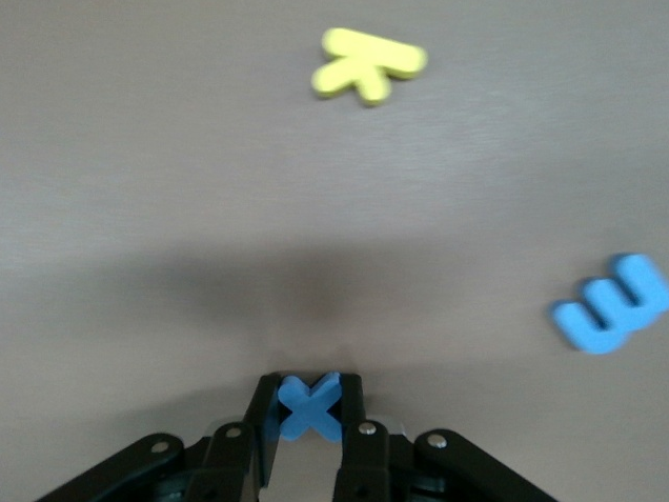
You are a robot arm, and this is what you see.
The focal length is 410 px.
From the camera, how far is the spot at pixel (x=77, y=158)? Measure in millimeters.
151 millimeters
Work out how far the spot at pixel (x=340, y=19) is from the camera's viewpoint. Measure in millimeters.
143 millimeters
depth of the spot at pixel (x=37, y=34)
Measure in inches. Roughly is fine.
6 inches
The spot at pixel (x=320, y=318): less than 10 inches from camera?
Yes
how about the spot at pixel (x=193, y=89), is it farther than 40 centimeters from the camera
No
